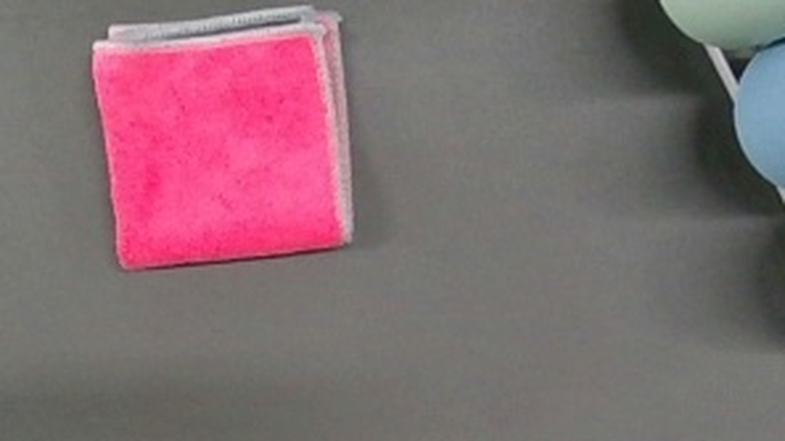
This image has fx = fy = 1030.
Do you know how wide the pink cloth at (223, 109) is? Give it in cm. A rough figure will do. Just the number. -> 12
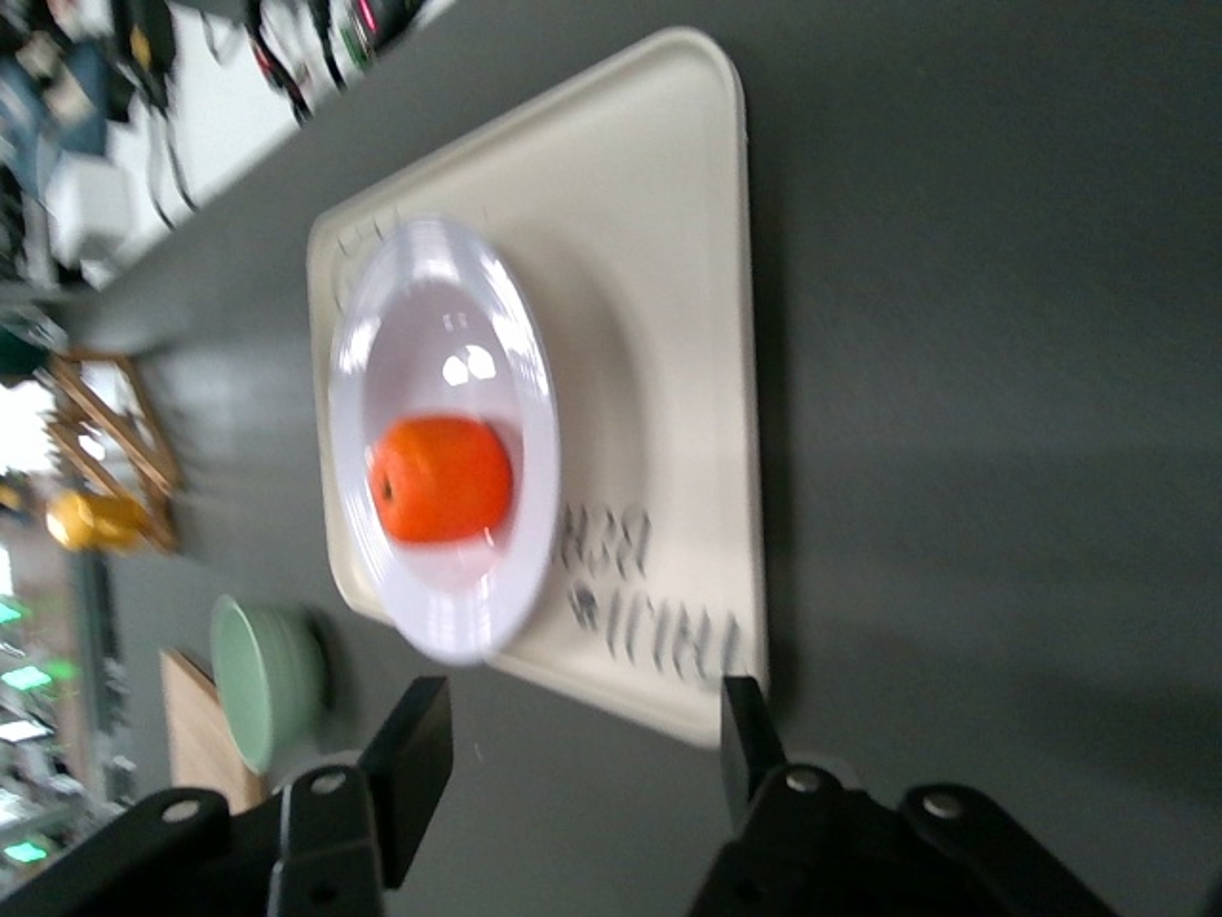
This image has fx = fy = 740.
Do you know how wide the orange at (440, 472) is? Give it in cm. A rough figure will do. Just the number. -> 7
